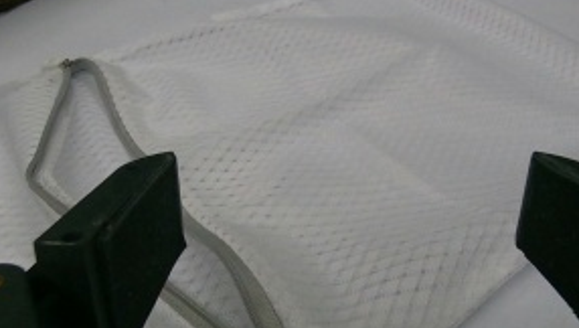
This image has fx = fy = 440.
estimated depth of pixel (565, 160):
0.09 m
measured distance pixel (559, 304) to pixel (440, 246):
0.05 m
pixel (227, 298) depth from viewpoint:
0.17 m
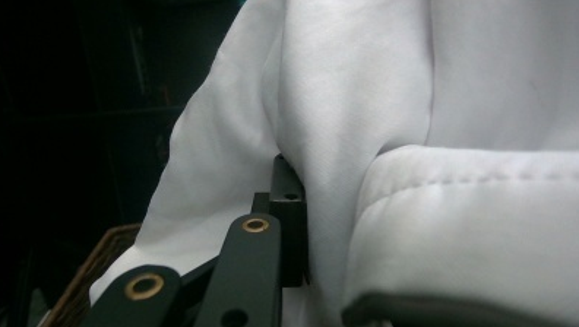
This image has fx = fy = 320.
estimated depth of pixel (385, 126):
0.09 m
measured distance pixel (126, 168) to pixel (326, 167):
1.39 m
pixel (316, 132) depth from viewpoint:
0.09 m
